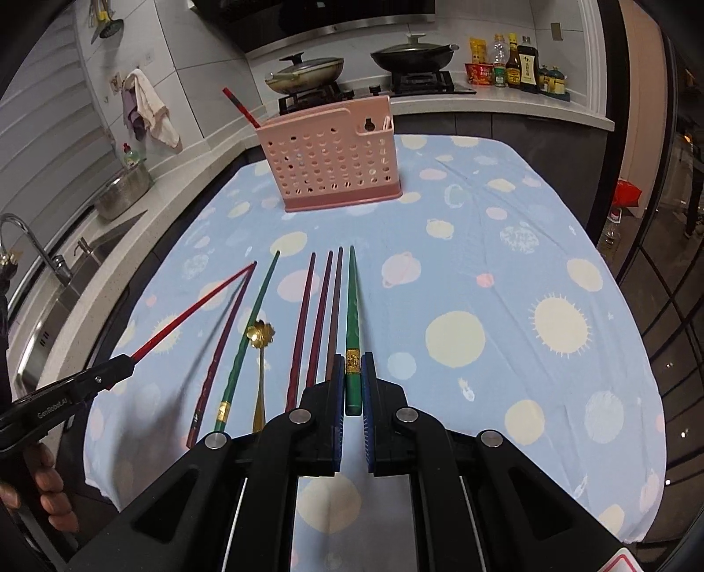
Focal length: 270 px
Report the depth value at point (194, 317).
~29.9 cm
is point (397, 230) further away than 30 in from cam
nope
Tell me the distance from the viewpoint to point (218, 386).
~23.0 cm
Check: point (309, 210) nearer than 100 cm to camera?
yep
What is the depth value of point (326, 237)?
~34.2 cm
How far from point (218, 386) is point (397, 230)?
~26.4 cm
